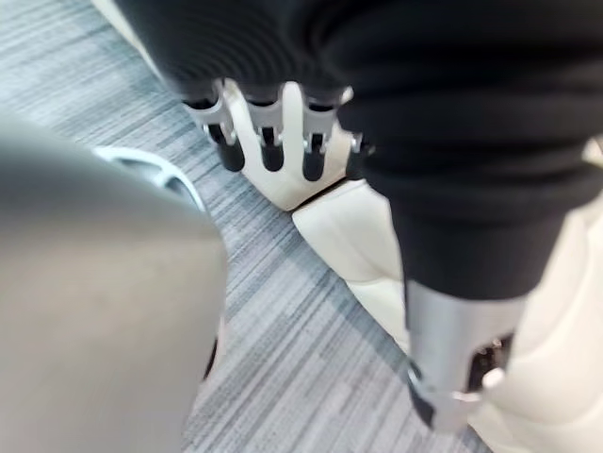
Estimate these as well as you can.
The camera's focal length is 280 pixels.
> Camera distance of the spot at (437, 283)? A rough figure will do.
Approx. 10 cm
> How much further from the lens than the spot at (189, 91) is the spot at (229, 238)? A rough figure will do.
Approx. 51 cm
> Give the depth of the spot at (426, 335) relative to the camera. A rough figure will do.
Approx. 12 cm
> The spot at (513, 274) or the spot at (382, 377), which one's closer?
The spot at (513, 274)
